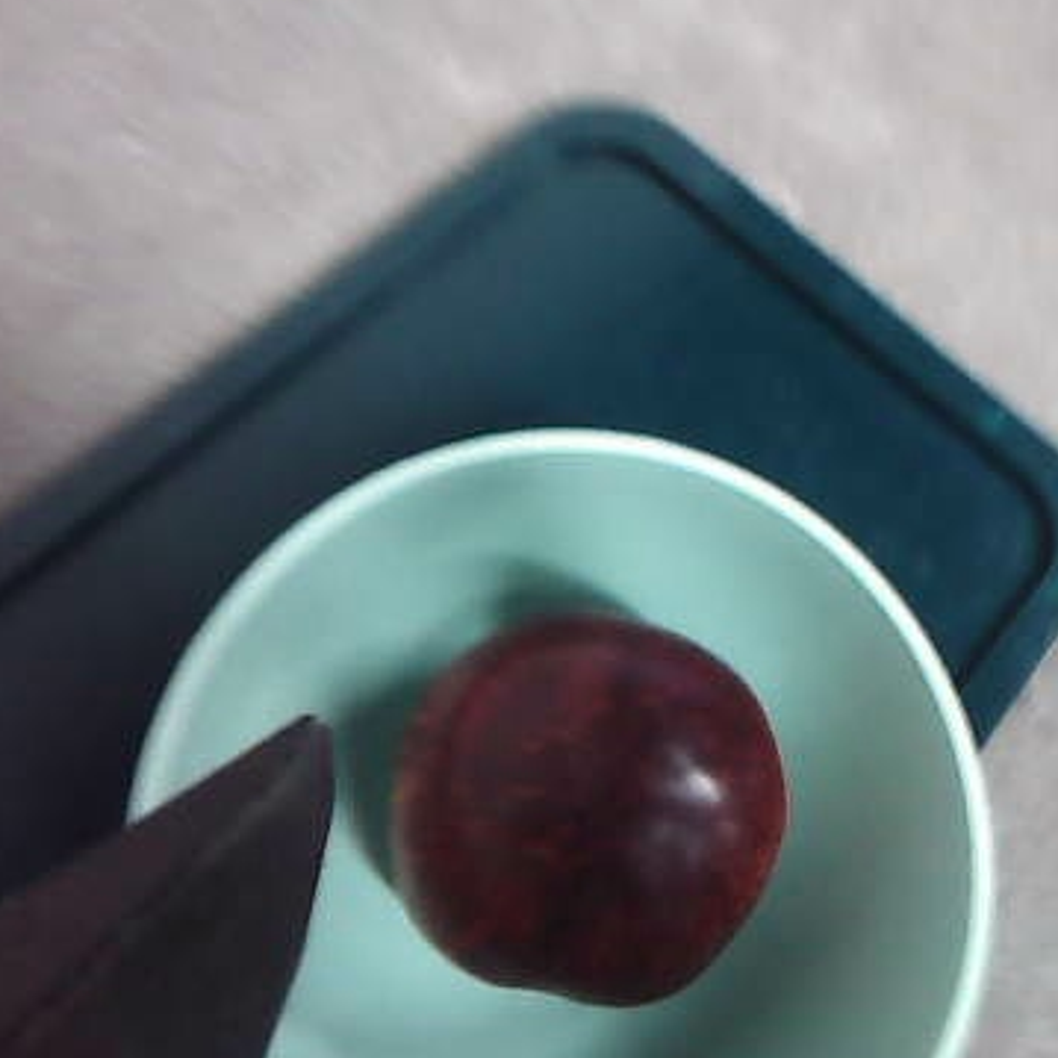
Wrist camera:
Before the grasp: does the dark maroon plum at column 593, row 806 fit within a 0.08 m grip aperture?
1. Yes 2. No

1. Yes

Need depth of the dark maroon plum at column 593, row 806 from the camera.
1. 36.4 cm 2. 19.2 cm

2. 19.2 cm

